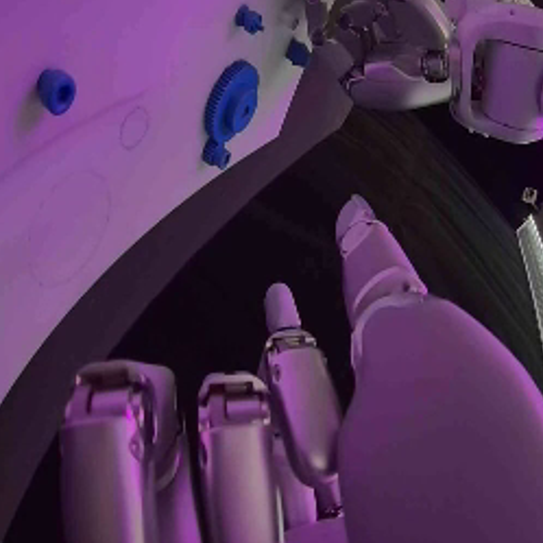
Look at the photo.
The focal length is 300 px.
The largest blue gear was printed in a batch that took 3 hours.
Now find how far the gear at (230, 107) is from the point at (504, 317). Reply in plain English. Straight line: 1715 millimeters.
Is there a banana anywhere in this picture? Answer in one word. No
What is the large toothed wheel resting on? It is resting on a pale surface with a dark edge.
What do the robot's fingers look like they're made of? They look like they're made of smooth, hard plastic or metal segments.
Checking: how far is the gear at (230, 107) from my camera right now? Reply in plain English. Around 247 millimeters.
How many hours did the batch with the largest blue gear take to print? The batch took 3 hours to print.
